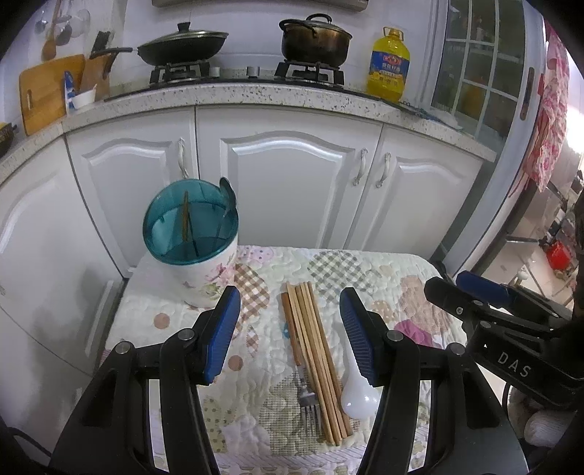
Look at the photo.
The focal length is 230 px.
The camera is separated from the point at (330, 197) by 0.610 m.
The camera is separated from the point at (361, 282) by 0.363 m.
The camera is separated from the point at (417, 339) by 0.286 m.
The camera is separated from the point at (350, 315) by 0.102 m.
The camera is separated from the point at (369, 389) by 0.228 m.
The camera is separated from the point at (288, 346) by 0.273 m.
